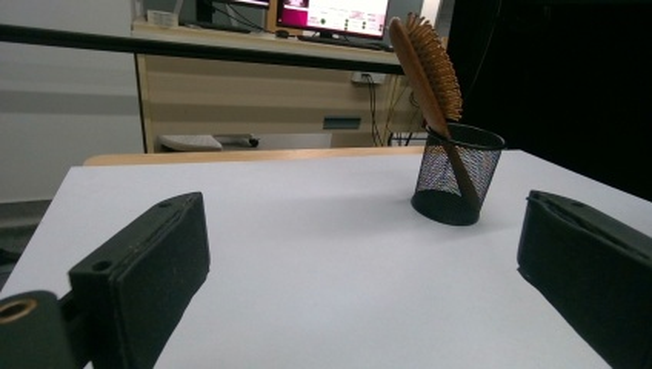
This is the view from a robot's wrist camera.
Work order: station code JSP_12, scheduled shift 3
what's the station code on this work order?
JSP_12
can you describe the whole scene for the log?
A wooden hairbrush stands in a black mesh cup on a white tabletop, with two dark gripper fingers at the left and right edges of the view. Behind it is a desk with a lit monitor and some hanging cables.
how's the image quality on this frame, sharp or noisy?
A bit soft and grainy
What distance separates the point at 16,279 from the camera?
roughly 232mm
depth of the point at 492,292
roughly 284mm
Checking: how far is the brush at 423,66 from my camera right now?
roughly 328mm
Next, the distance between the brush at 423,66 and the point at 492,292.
roughly 218mm
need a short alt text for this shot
Hairbrush in a black mesh cup on a white tabletop
